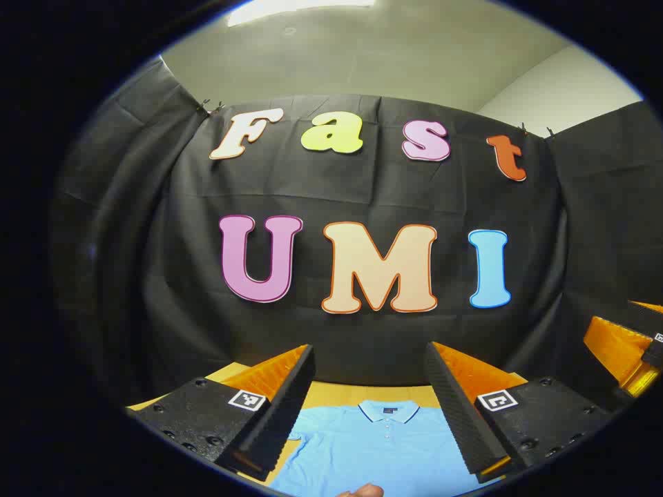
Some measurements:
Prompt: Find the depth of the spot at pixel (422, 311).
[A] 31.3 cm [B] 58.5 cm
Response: [B]

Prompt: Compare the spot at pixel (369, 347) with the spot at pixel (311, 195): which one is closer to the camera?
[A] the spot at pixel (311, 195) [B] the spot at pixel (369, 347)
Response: [B]

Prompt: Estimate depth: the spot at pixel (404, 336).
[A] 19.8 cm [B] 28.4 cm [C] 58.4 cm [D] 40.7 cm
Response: [C]

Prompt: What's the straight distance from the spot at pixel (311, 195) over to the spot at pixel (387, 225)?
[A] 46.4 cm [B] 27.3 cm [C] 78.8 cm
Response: [B]

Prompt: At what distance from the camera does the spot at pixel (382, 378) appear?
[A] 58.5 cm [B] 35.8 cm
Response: [A]

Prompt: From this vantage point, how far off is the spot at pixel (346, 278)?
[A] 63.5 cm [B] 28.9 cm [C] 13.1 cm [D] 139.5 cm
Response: [A]

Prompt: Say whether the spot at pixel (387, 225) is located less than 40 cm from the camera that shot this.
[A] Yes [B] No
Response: [B]

